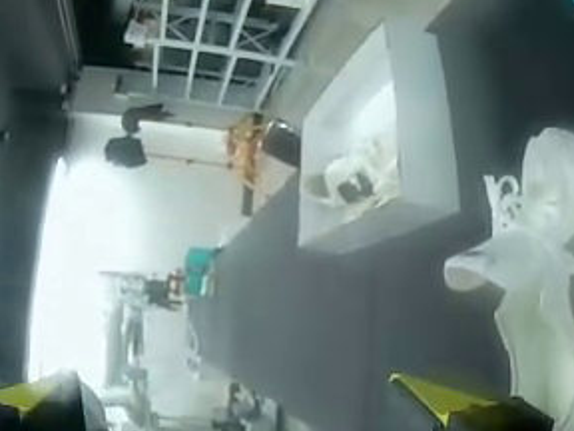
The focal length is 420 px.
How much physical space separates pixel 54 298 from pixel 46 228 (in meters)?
0.77

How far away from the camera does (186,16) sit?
12.596 ft

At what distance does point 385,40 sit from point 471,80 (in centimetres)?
14.9

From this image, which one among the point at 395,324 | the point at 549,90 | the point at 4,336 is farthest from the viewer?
the point at 4,336

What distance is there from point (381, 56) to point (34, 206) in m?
4.48

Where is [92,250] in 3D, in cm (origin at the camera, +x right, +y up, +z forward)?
(-210.7, -37.7, 422.6)

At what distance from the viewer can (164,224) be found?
4.56 m

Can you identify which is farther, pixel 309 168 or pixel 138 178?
pixel 138 178

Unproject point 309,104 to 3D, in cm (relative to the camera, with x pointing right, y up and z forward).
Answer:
(21.5, 98.4, 366.8)

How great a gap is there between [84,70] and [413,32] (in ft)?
17.32

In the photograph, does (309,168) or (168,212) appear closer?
(309,168)

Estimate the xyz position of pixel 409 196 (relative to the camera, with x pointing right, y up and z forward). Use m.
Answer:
(0.153, 0.024, 0.508)

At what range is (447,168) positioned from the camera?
53.9cm

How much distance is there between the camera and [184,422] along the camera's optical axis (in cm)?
366.1

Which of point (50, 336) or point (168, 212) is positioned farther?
point (168, 212)

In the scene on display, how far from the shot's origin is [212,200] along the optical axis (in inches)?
189.18

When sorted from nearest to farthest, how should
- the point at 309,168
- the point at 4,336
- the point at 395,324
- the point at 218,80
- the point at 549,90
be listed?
the point at 549,90 → the point at 395,324 → the point at 309,168 → the point at 4,336 → the point at 218,80

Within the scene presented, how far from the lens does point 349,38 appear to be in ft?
9.63

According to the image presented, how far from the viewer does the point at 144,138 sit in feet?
15.61

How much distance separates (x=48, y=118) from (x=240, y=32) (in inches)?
98.59

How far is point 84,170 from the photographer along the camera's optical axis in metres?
4.46

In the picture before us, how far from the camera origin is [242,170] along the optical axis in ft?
15.84

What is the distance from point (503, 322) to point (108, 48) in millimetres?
5516
